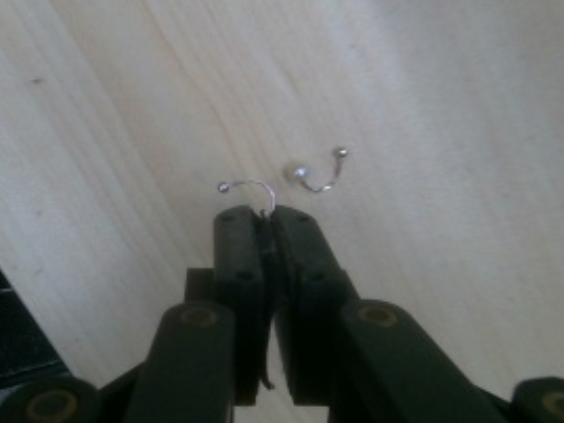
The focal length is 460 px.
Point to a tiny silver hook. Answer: (273, 195)
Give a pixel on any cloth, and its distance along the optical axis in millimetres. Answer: No cloth in view, so I can't say.
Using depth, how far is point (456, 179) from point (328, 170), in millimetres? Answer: Approx. 34 mm
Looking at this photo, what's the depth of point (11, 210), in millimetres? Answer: Approx. 116 mm
